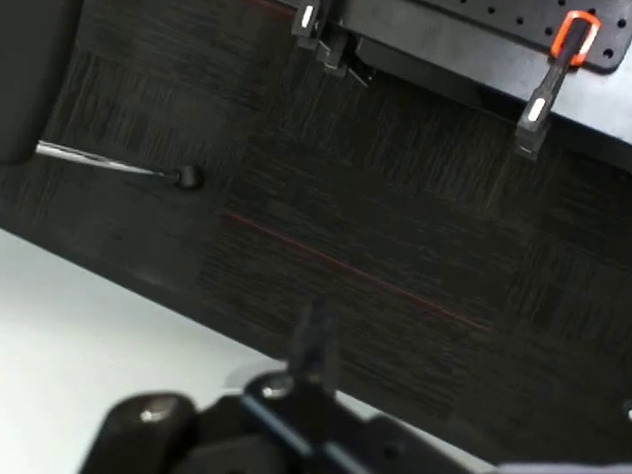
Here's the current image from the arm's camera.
From the viewpoint of this photo, the point at (434, 80) is 1.25 m away.
Between the point at (200, 178) and the point at (543, 246), the nearer to the camera turns out to be the point at (543, 246).
In this image, the depth of the point at (508, 335) is roughly 1.27 m.
